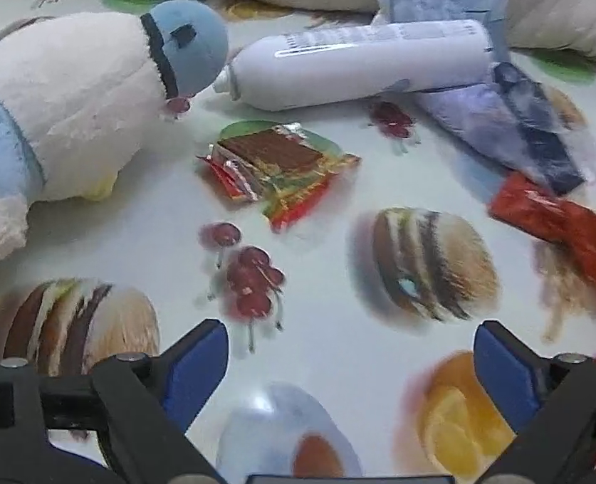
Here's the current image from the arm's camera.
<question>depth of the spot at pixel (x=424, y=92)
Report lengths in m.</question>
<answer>0.430m</answer>
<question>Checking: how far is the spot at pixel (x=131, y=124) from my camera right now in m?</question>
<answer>0.279m</answer>
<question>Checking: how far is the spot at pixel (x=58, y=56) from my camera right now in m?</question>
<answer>0.245m</answer>
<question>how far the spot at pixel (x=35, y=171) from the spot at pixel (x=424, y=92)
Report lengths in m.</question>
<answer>0.315m</answer>
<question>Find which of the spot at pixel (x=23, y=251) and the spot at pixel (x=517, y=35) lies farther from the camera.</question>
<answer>the spot at pixel (x=517, y=35)</answer>
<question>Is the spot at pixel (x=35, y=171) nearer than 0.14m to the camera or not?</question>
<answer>nope</answer>
